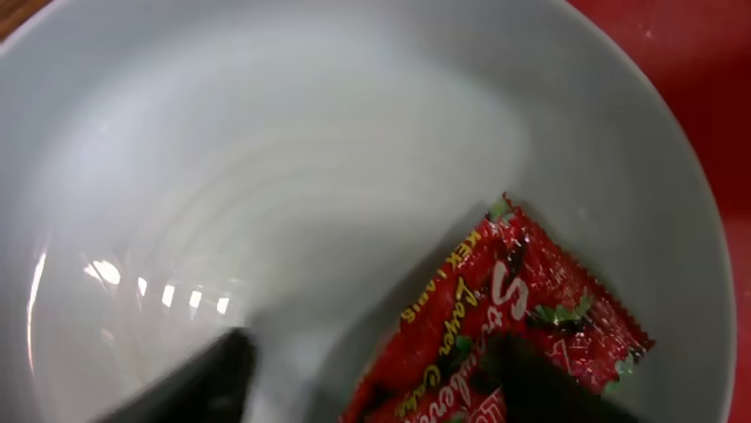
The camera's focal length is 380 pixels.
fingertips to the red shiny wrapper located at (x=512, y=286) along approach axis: 0.7 centimeters
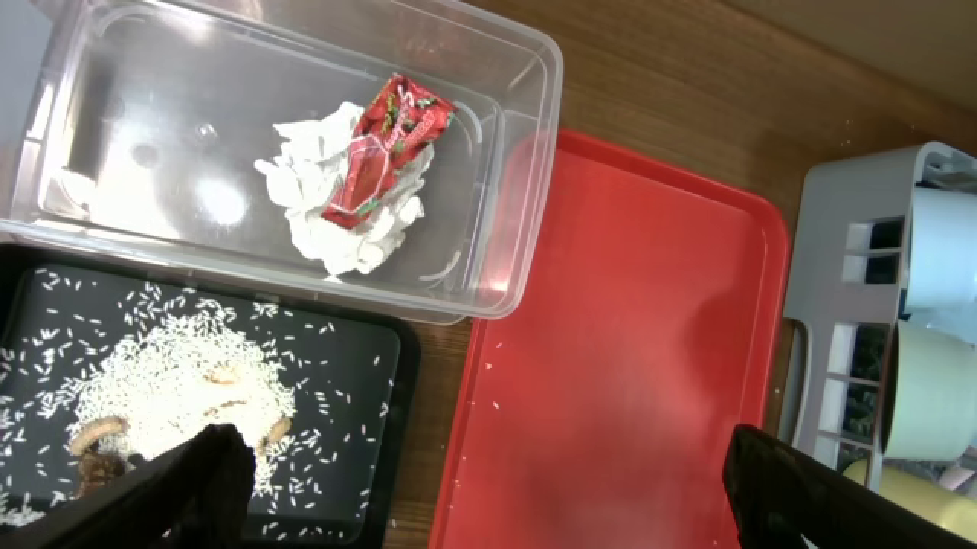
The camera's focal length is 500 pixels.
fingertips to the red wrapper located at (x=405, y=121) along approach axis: 30.6 centimeters
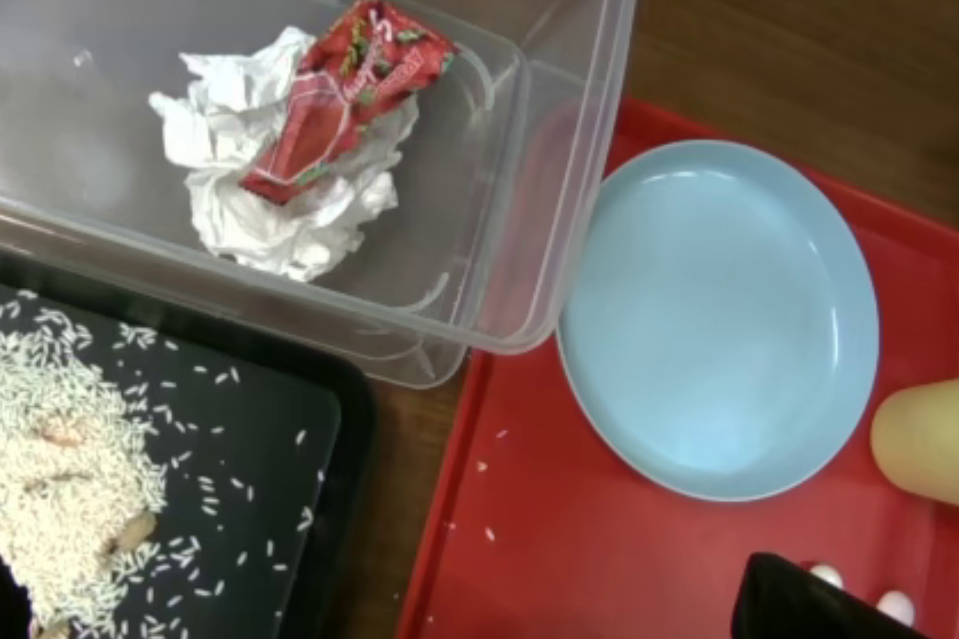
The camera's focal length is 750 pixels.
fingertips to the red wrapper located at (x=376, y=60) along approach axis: 29.4 centimeters
